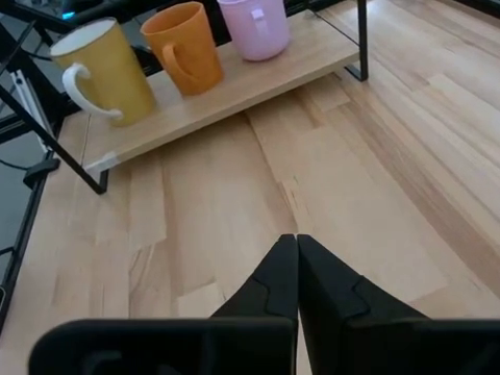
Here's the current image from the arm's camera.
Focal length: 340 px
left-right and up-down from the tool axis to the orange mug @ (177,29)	left 0.120 meters; up 0.095 meters
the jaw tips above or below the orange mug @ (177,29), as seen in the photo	below
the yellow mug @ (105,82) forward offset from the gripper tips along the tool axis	0.352 meters
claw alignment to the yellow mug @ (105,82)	left 0.216 meters; up 0.034 meters
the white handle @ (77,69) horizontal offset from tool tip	left 0.236 meters
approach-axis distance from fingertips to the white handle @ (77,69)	0.327 meters
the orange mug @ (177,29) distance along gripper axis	0.356 meters
